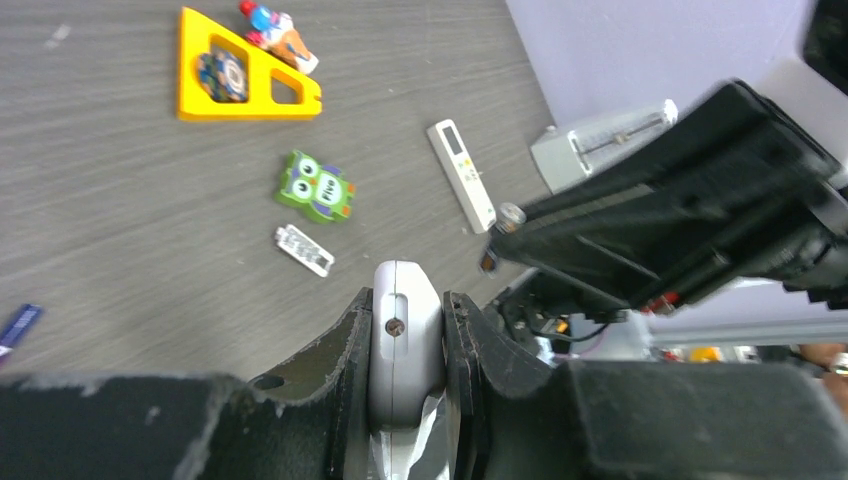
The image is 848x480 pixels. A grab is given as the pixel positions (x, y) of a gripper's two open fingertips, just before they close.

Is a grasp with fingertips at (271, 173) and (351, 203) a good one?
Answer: Yes

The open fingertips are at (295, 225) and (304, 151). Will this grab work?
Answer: Yes

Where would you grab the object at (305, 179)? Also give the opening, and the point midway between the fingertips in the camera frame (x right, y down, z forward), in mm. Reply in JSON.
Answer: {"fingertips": [[301, 224], [325, 159]], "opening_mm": 75, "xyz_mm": [-106, -48, 414]}

